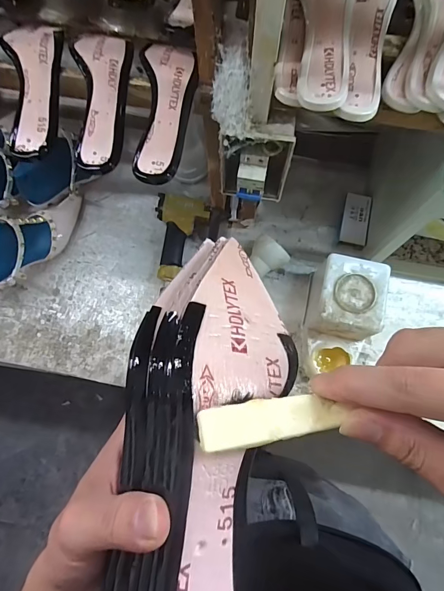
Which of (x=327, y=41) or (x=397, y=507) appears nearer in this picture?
(x=327, y=41)

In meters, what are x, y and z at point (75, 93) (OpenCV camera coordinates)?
(-0.185, -0.257, 0.452)

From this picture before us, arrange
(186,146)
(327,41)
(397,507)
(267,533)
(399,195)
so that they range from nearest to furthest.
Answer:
(327,41)
(267,533)
(399,195)
(186,146)
(397,507)

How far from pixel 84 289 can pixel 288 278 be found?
39.5 centimetres

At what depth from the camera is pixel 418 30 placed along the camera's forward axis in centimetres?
38.7

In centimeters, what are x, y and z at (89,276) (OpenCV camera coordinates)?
(-26.0, -3.8, 69.9)

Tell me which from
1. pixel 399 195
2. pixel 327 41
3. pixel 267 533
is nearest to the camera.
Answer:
pixel 327 41

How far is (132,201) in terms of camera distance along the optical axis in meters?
0.73

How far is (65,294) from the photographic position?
0.69 meters

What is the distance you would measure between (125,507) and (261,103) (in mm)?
392

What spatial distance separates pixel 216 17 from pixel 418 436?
406 millimetres

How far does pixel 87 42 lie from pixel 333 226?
0.50 metres

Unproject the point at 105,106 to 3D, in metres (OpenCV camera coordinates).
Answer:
(-0.137, -0.222, 0.419)

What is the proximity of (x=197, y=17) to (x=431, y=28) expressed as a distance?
0.25 metres

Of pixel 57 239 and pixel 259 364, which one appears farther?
pixel 57 239

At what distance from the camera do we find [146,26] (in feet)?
1.49

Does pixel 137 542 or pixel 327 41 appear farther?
pixel 327 41

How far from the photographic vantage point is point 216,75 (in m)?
0.41

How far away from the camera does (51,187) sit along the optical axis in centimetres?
68.9

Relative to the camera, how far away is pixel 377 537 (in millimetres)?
481

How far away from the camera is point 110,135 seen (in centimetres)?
41.2

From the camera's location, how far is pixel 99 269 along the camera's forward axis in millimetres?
704

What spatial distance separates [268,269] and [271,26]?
38.4 cm
